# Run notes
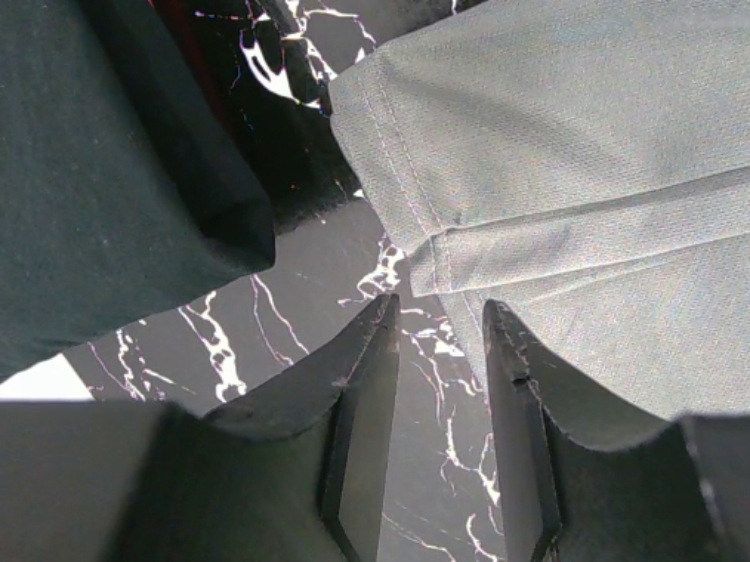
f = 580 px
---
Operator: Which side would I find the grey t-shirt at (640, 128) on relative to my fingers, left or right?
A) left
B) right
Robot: B
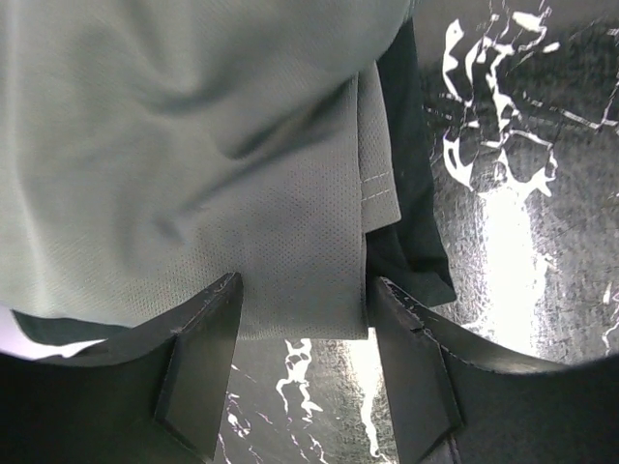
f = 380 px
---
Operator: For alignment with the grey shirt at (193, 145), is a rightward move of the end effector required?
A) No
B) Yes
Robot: A
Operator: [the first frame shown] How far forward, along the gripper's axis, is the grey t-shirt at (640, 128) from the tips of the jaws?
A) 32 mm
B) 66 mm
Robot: B
